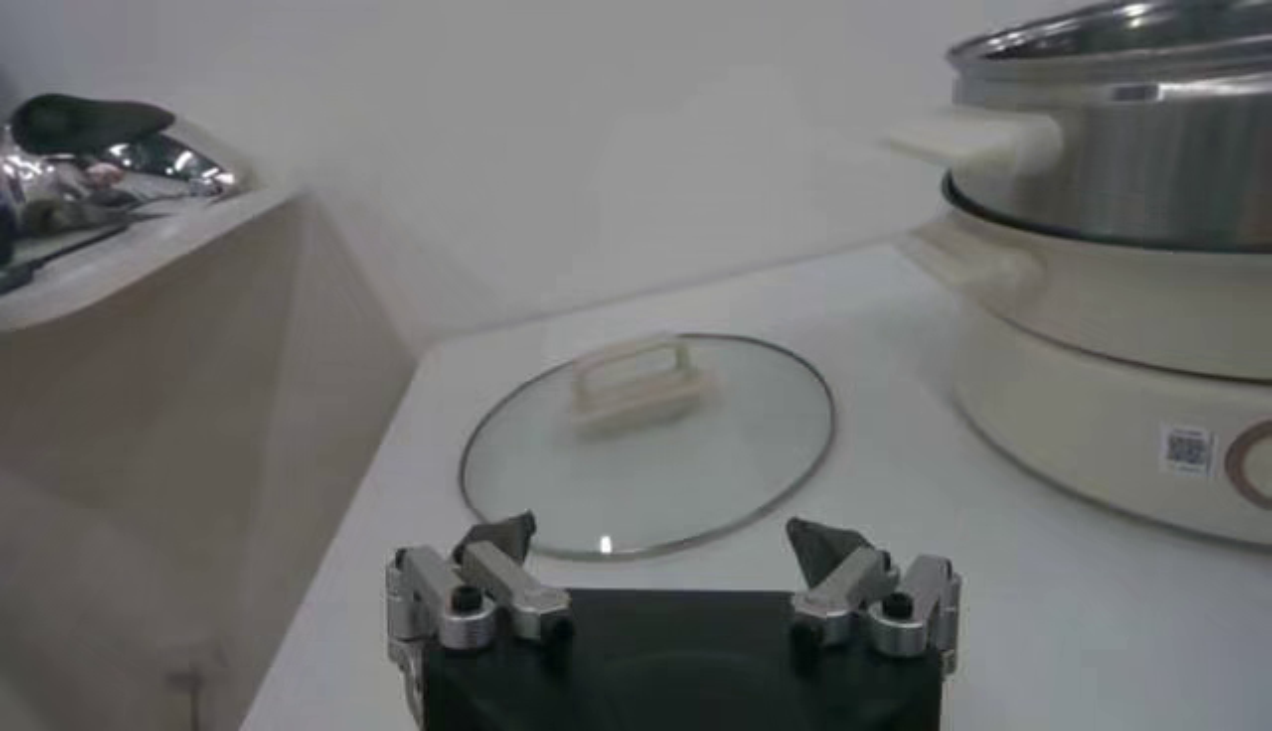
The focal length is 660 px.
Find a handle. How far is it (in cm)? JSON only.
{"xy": [968, 138], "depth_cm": 28.8}
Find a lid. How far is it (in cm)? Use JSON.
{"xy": [650, 441], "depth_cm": 47.3}
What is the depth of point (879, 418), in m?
0.446
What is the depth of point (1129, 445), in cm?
30.4
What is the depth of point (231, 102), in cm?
61.5
